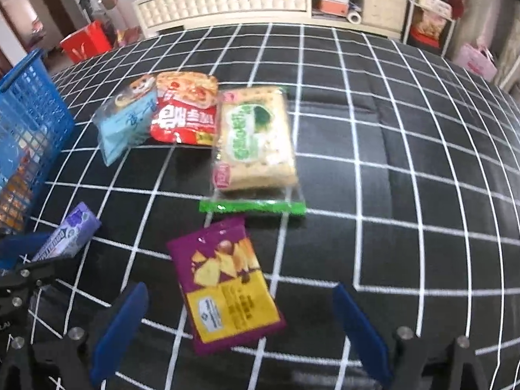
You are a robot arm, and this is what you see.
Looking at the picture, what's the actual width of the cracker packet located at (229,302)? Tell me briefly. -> Approximately 47 mm.
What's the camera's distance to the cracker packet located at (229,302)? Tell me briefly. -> About 125 mm from the camera.
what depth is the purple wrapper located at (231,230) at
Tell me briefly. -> Approximately 143 mm.
